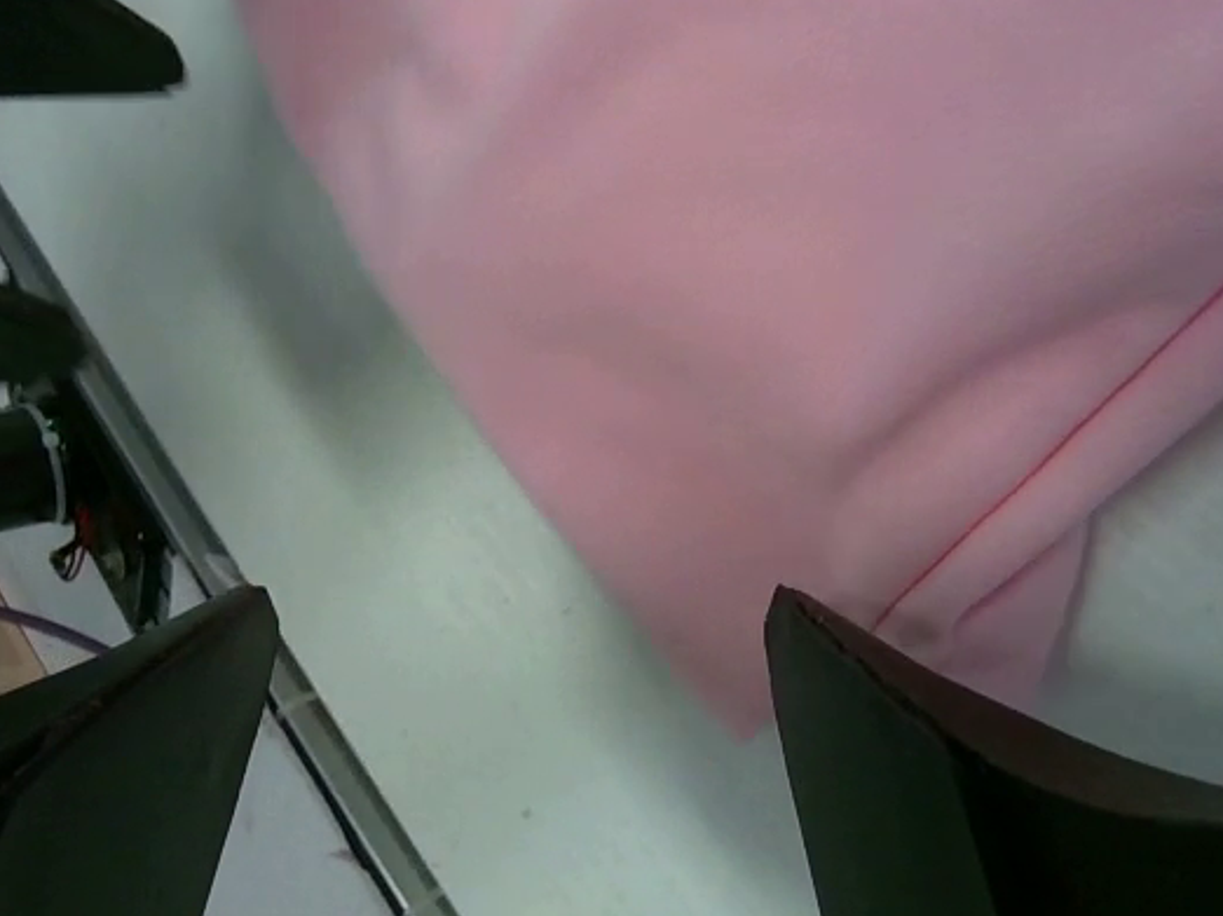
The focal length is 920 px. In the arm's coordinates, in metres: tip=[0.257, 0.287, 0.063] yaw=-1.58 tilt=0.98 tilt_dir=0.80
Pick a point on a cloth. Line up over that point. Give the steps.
Cloth: at (821, 254)
Spot straight below the gripper: (714, 546)
Error right in the image: about 0.021 m
Error up in the image: about 0.057 m
Image right, in the arm's axes = (cos(yaw), sin(yaw)) = (cos(-1.58), sin(-1.58)) = (-0.009, -1.000)
Image up, in the arm's axes = (-sin(yaw), cos(yaw)) = (1.000, -0.009)
Move = error right * image right + error up * image up = 0.021 * (-0.009, -1.000) + 0.057 * (1.000, -0.009) = (0.057, -0.022) m
Goal = tip + move = (0.257, 0.287) + (0.057, -0.022) = (0.314, 0.265) m
Distance to move = sqrt(0.057^2 + (-0.022)^2) = 0.061 m
Already lined up (within 0.02 m)? 0.061 >= 0.02, so no
